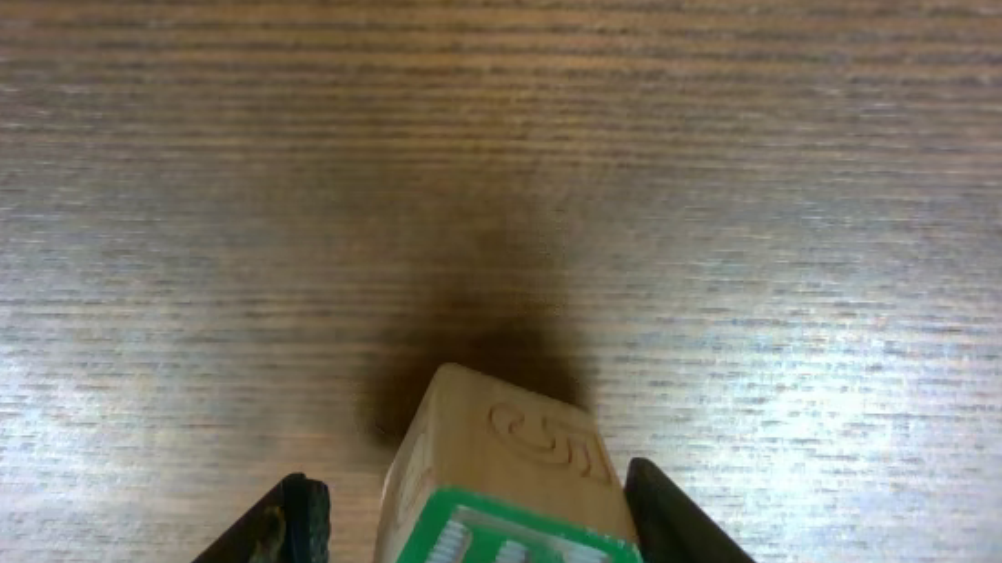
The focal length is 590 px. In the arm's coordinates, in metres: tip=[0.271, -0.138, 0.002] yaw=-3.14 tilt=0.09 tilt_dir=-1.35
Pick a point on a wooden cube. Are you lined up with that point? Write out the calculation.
Wooden cube: pixel (507, 547)
Where the gripper would land: (446, 504)
Gap right in the picture ≈ 0.009 m
Gap up in the picture ≈ 0.007 m (measured parallel to the ground, though from here the point appears below the landing spot)
Picture right, in the arm's axes = (cos(yaw), sin(yaw)) = (cos(-3.14), sin(-3.14)) = (-1.000, -0.002)
Picture up, in the arm's axes = (-sin(yaw), cos(yaw)) = (0.002, -1.000)
Move = gap right × picture right + gap up × picture up = 0.009 × (-1.000, -0.002) + 0.007 × (0.002, -1.000) = (-0.009, -0.007) m
Target = tip + move = (0.271, -0.138) + (-0.009, -0.007) = (0.262, -0.145) m
Length of the move = √((-0.009)² + (-0.007)²) = 0.011 m
Lined up (within 0.02 m)? 0.011 < 0.02, so yes
